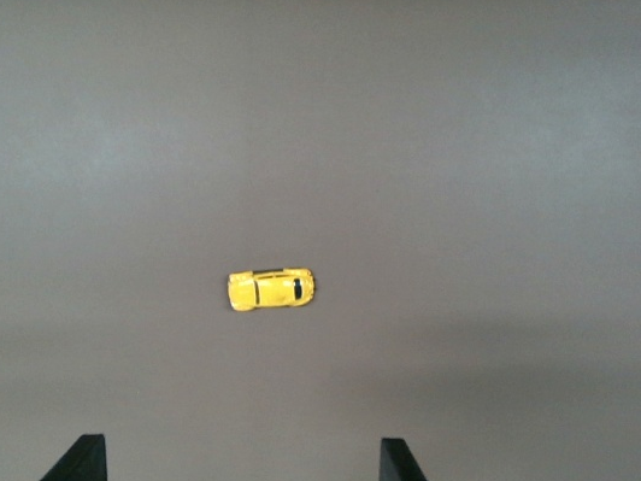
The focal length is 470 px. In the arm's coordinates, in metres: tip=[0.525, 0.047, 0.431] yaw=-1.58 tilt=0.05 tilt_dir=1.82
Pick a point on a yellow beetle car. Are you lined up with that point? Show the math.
Yellow beetle car: at (281, 287)
Where the gripper would land: (281, 284)
Offset right in the image ≈ 0.000 m
Offset up in the image ≈ -0.003 m
Image right, in the arm's axes = (cos(yaw), sin(yaw)) = (cos(-1.58), sin(-1.58)) = (-0.009, -1.000)
Image up, in the arm's axes = (-sin(yaw), cos(yaw)) = (1.000, -0.009)
Move = offset right × image right + offset up × image up = 0.000 × (-0.009, -1.000) + (-0.003) × (1.000, -0.009) = (-0.003, 0.000) m
Target = tip + move = (0.525, 0.047) + (-0.003, 0.000) = (0.522, 0.047) m
Length of the move = √((-0.003)² + 0.000²) = 0.003 m
Lined up (within 0.02 m)? 0.003 < 0.02, so yes
